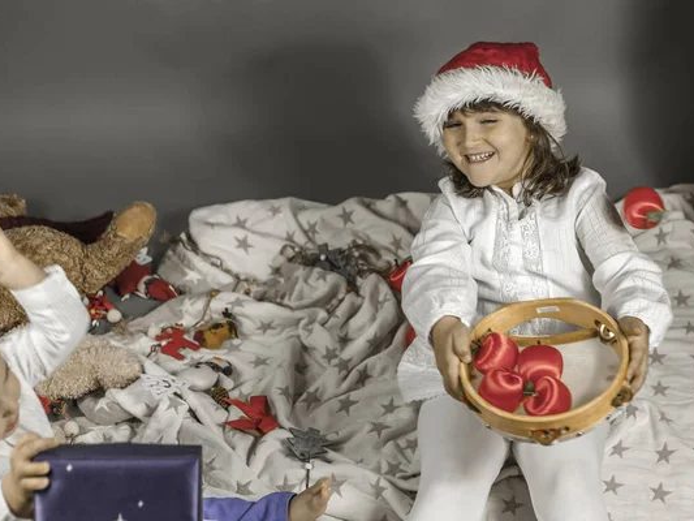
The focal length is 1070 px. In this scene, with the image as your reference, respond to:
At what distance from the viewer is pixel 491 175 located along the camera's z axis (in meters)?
1.63

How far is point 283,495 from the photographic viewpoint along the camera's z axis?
146 cm

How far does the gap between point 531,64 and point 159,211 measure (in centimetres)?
112

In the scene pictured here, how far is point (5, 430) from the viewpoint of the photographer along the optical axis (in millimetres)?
1144

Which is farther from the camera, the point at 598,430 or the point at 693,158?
the point at 693,158

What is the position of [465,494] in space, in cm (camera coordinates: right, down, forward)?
(17, 33, 151)

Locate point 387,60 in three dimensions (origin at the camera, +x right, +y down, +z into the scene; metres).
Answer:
(0.10, -0.49, 2.62)

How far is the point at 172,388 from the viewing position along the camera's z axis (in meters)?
1.87

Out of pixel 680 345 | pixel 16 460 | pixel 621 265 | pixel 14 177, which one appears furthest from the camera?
pixel 14 177

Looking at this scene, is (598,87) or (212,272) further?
(598,87)

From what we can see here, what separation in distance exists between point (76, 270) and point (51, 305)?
89 cm

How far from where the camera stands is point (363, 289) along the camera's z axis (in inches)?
84.4

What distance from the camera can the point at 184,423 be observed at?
1809 mm

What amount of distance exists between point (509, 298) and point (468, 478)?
29 cm

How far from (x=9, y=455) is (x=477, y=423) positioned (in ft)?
2.28

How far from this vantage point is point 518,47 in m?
1.65

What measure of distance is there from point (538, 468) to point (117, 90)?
5.05 ft

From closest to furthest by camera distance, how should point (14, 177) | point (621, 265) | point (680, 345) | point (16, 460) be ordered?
point (16, 460) < point (621, 265) < point (680, 345) < point (14, 177)

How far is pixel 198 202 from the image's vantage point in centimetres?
250

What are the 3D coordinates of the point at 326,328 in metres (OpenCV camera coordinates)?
(-0.04, 0.13, 2.08)

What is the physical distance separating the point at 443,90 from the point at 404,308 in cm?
34

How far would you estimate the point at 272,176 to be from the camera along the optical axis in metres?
2.57

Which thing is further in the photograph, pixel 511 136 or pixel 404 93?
pixel 404 93
